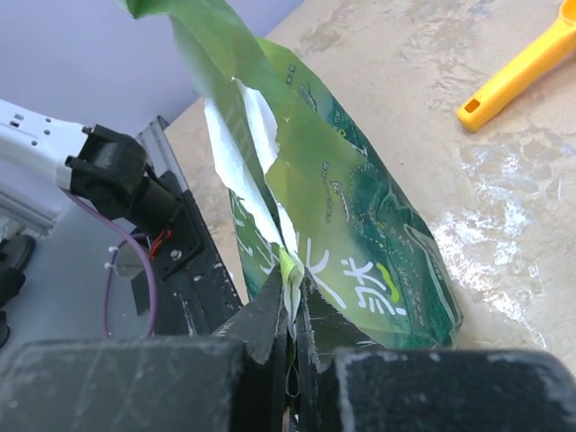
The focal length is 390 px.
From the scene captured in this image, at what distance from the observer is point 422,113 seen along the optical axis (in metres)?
0.41

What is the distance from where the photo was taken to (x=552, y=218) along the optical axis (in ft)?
0.94

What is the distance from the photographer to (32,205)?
2.425 ft

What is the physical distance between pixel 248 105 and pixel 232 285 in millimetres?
300

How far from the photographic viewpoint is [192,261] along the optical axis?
48.1 centimetres

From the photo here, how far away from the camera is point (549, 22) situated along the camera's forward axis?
0.39 meters

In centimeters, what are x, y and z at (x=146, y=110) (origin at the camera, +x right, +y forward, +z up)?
(-26.9, 74.8, 20.0)

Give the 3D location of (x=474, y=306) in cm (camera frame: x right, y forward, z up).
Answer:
(13.9, 28.4, -6.8)

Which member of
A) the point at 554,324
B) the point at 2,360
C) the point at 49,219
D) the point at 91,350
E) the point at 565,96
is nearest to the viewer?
the point at 91,350

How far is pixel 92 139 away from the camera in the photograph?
0.45 meters

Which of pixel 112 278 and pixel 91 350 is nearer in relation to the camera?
pixel 91 350

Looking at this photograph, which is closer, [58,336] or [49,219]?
[58,336]

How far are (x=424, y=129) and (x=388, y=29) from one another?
0.21 m

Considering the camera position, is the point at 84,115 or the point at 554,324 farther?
the point at 84,115

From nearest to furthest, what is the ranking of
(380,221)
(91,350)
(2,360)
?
1. (91,350)
2. (380,221)
3. (2,360)

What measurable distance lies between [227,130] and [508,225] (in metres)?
0.25

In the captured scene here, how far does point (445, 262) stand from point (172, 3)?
0.885ft

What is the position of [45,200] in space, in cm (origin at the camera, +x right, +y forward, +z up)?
(-46.5, 75.1, 2.9)

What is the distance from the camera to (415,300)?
196mm

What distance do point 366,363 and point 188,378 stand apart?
0.049ft

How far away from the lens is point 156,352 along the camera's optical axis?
0.111ft

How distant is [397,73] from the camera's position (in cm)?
46.9

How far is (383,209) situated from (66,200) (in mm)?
730
